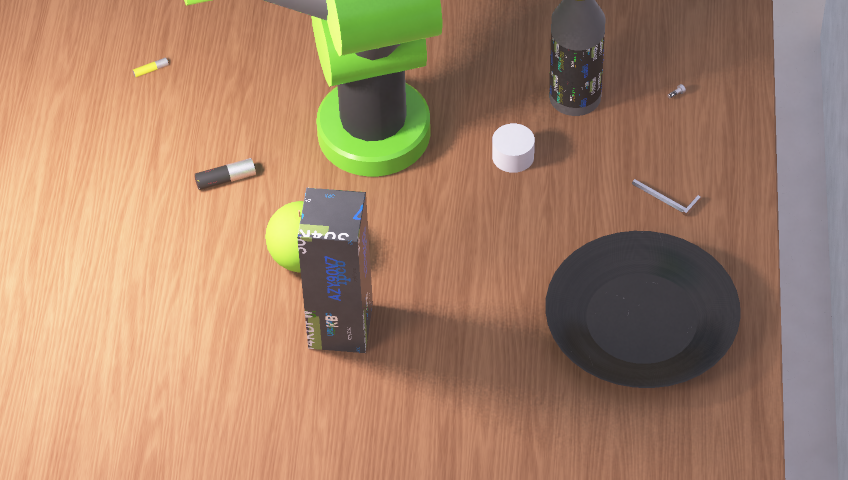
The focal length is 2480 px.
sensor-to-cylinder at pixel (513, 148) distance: 293cm
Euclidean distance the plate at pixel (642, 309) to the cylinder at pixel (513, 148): 26cm
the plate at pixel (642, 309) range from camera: 281cm
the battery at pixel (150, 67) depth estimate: 305cm
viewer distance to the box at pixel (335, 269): 267cm
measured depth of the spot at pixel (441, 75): 304cm
